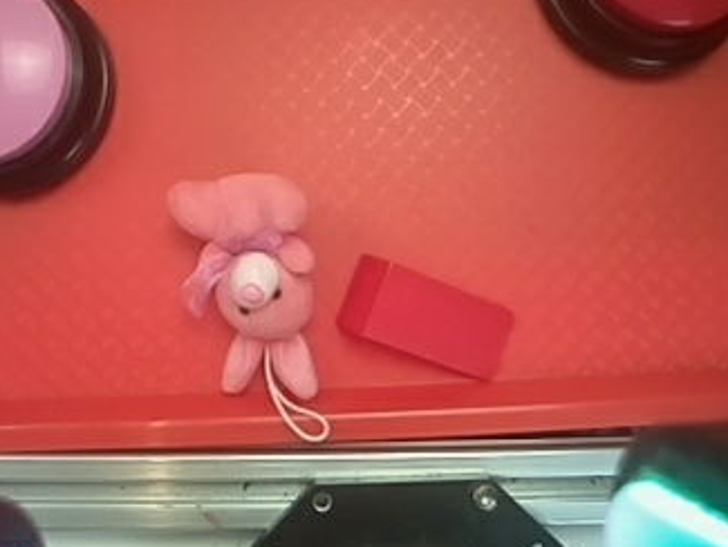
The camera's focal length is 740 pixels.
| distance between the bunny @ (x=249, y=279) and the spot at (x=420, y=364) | 78 millimetres |
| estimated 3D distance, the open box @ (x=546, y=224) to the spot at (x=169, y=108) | no open box visible |
